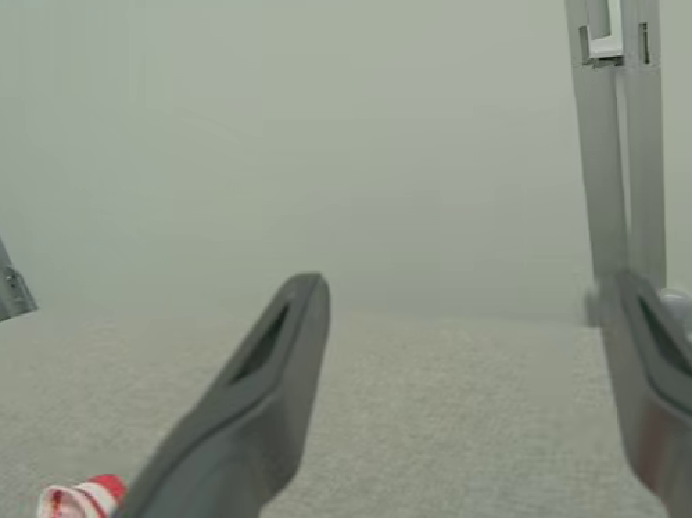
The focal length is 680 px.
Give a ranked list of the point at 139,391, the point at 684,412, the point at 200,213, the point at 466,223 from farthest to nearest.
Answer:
the point at 200,213
the point at 466,223
the point at 139,391
the point at 684,412

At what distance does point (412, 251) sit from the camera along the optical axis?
795mm

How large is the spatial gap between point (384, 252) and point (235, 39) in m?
0.298

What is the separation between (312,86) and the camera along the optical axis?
765 mm

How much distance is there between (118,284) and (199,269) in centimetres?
19.1

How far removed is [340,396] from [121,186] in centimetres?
71.5

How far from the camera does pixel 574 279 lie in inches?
27.51

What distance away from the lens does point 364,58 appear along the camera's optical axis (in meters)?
0.715

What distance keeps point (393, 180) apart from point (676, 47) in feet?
1.078

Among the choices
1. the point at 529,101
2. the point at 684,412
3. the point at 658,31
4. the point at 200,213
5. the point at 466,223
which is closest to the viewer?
the point at 684,412

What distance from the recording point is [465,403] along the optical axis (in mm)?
366

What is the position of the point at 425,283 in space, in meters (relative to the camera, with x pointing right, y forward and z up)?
(0.095, 0.805, -0.030)

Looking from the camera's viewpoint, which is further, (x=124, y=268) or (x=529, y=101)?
(x=124, y=268)

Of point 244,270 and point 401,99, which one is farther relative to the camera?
point 244,270

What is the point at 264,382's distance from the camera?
88 millimetres

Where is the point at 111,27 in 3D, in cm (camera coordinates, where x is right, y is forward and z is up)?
(-28.7, 88.5, 28.8)

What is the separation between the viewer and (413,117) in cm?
71.4

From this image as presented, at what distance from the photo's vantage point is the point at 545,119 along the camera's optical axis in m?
0.638

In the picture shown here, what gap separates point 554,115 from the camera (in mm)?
632

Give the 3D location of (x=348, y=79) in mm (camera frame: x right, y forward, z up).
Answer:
(5, 737, 192)

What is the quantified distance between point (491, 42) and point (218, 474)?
2.036 ft

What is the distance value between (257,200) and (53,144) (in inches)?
14.29

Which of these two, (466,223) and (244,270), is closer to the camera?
(466,223)
